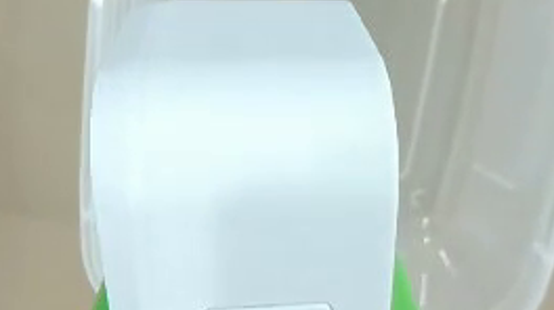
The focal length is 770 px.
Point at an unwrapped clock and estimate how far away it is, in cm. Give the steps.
Pixel: (240, 235)
Edge pixels: (99, 273), (391, 273)
Size in pixels = 391 − 99 = 292 px
Physical size ≈ 4.3 cm
Depth = focal length × physical size ÷ size in pixels = 770 × 4.3 ÷ 292 = 11.3 cm
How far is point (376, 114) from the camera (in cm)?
10.5
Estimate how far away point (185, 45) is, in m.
0.115
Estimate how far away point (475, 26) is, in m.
0.393
